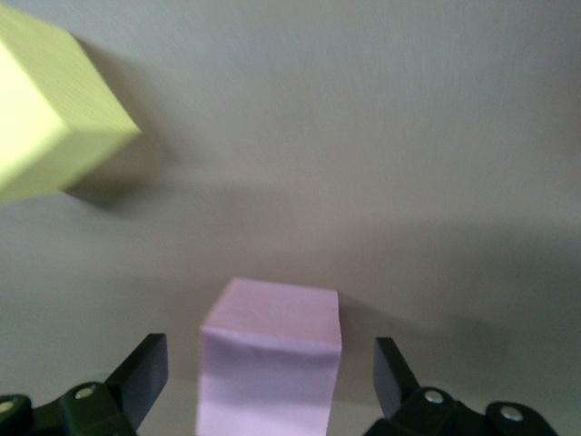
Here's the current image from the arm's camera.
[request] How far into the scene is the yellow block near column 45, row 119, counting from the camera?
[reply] It's 5.3 inches away.
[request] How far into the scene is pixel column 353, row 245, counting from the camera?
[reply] It's 7.8 inches away.
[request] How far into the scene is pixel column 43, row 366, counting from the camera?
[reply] It's 9.2 inches away.
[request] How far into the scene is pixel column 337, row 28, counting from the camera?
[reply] It's 6.8 inches away.
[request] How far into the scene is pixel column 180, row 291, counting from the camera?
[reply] It's 8.3 inches away.
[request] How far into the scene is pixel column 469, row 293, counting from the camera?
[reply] It's 7.8 inches away.
